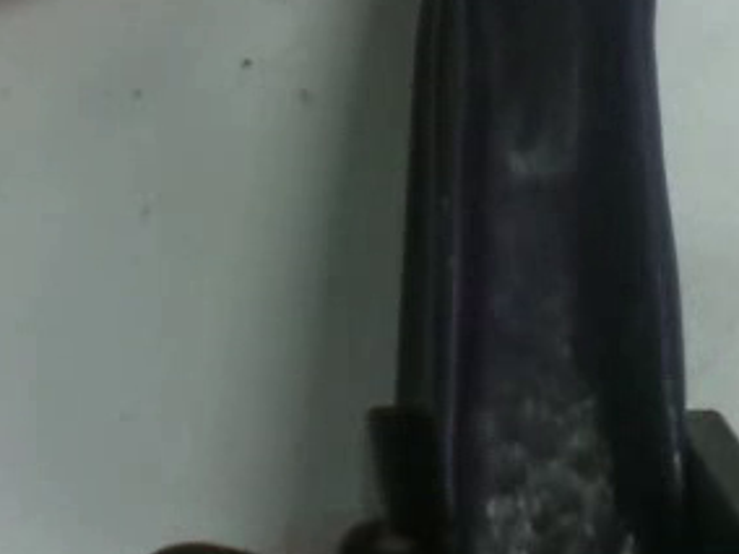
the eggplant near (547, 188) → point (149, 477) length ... 9.1 centimeters
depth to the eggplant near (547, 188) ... 18.8 centimeters
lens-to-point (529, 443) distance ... 17.6 centimeters
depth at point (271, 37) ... 25.8 centimeters
